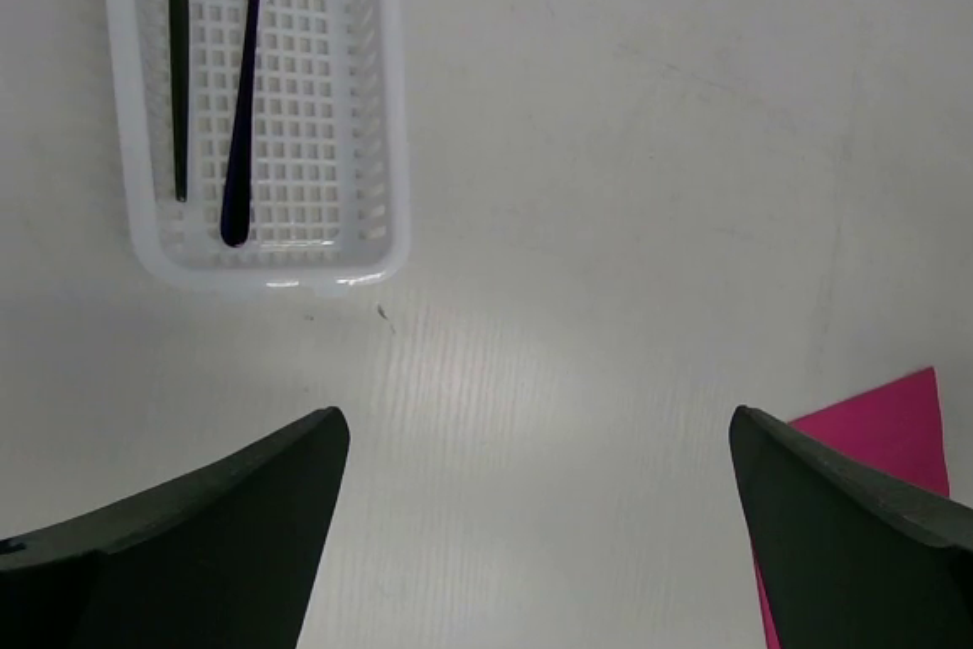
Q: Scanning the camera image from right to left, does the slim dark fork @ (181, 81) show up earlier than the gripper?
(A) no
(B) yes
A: (A) no
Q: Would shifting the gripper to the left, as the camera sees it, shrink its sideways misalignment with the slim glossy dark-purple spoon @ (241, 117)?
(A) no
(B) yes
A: (B) yes
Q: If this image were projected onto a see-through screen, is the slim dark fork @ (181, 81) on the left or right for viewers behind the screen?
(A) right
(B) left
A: (A) right
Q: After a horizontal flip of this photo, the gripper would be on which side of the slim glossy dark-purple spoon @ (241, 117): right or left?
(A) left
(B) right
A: (A) left
